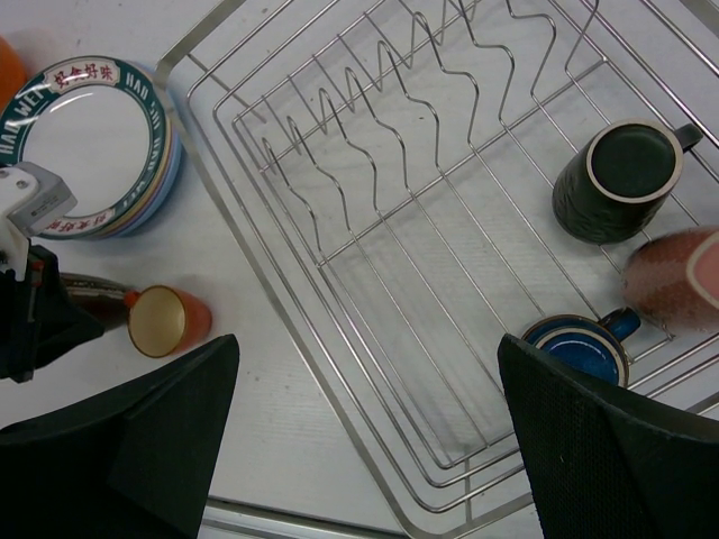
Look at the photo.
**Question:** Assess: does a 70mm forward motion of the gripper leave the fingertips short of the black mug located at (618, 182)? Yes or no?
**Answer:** Yes

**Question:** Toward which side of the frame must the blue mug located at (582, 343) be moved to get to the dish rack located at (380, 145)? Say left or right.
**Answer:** Left

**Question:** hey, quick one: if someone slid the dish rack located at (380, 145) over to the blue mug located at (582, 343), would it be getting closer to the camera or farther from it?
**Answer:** Closer

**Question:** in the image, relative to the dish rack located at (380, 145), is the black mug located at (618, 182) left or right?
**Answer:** Right

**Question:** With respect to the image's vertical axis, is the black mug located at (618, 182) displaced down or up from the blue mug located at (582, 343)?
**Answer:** Up

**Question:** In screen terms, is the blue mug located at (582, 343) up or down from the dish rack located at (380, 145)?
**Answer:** Down

